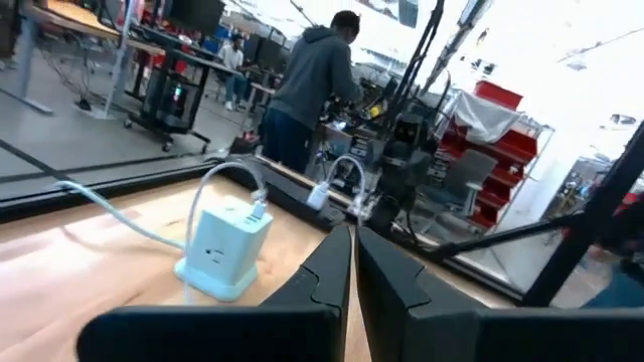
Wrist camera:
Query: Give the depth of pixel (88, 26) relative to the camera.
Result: 2.975 m
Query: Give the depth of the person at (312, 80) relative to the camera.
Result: 1.974 m
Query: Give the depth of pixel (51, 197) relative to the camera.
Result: 0.386 m
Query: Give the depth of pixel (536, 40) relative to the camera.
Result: 4.114 m
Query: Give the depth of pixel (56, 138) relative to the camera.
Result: 2.713 m
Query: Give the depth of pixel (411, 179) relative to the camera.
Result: 0.559 m
